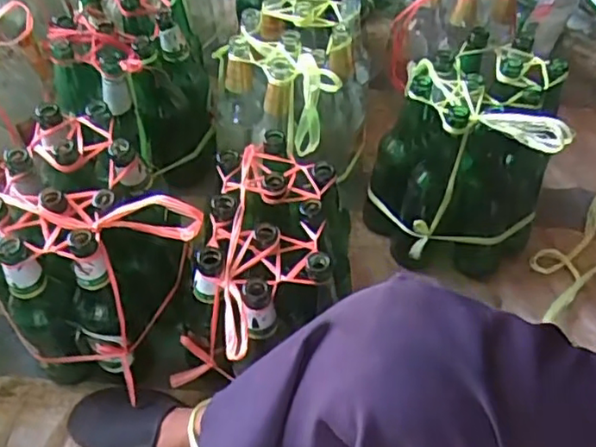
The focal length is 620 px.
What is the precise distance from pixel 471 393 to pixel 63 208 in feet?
1.539

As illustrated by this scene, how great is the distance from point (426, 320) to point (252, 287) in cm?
28.1

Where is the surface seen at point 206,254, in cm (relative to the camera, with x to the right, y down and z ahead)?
(-9.0, 3.1, 60.2)

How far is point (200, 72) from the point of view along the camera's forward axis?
927mm

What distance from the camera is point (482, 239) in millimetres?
884

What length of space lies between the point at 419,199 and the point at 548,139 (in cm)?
18.4

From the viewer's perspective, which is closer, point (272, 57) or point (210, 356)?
point (210, 356)

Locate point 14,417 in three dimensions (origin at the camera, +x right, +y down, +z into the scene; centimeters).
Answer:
(-35.3, 24.1, 75.4)

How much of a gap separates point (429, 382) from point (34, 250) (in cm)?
43.9

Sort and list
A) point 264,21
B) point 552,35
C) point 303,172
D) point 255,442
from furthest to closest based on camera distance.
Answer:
point 552,35 > point 264,21 > point 303,172 > point 255,442

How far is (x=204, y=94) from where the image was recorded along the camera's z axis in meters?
0.951

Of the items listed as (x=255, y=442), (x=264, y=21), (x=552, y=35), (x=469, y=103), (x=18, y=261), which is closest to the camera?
(x=255, y=442)

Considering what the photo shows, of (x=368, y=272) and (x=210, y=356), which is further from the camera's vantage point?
(x=368, y=272)

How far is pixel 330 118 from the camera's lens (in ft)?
3.005

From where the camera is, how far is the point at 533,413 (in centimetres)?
32.6

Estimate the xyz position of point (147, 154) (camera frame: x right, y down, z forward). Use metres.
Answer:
(-0.210, -0.097, 0.853)

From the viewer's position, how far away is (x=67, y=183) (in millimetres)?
770

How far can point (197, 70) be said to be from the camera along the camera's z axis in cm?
91.9

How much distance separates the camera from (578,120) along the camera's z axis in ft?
3.916

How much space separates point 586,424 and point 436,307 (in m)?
0.096

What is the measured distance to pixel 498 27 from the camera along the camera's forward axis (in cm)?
104.6

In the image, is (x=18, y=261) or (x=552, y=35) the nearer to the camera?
(x=18, y=261)
